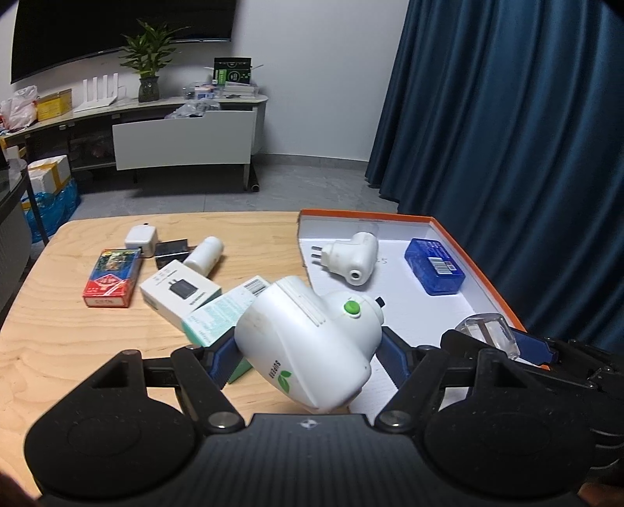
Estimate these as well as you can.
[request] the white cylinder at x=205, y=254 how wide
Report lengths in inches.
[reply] About 1.2 inches.
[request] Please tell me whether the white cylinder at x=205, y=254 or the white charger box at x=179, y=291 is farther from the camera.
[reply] The white cylinder.
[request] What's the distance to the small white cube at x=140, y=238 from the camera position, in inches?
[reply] About 12.7 inches.
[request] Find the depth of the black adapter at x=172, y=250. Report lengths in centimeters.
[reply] About 32.4 centimeters.
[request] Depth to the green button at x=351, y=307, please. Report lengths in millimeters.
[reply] About 125 millimeters.
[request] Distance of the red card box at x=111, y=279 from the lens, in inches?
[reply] About 10.8 inches.
